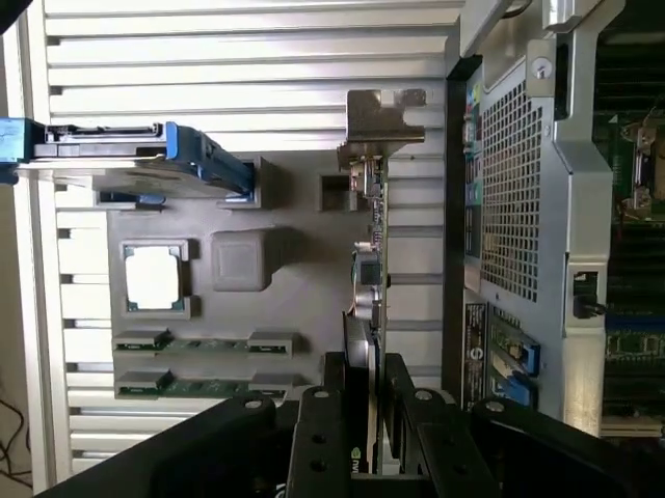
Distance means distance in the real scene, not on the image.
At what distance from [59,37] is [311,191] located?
9.82 inches

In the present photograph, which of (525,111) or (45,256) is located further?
(45,256)

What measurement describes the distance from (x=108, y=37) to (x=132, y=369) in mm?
281

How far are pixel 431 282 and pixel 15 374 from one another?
4.711 feet

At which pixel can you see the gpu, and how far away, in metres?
[369,271], 0.152 metres

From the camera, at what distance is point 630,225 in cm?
30.6

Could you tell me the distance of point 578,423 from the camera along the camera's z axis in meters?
0.17

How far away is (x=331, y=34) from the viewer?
32.7cm

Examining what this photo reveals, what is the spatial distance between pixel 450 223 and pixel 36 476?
0.43 m

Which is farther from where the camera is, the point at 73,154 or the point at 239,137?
the point at 239,137

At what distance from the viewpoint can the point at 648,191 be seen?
0.990ft

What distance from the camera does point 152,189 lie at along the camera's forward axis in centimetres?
28.3

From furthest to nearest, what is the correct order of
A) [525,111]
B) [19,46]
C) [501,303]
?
1. [19,46]
2. [501,303]
3. [525,111]

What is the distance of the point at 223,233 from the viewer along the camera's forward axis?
19.6 centimetres

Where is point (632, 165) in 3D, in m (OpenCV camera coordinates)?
(0.224, -0.066, 0.302)

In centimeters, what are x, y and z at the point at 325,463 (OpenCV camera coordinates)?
(-0.1, 4.0, 7.7)

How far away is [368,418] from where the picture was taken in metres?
0.14

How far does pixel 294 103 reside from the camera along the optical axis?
1.098ft
